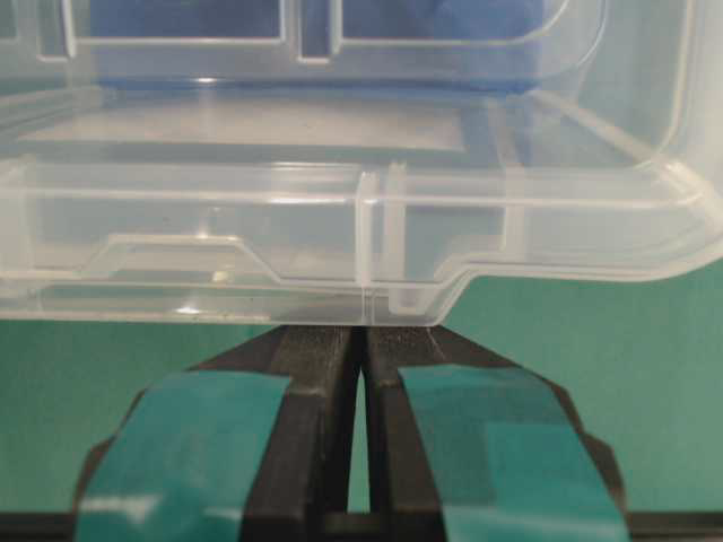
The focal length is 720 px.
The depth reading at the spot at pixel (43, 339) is 31.2 centimetres.
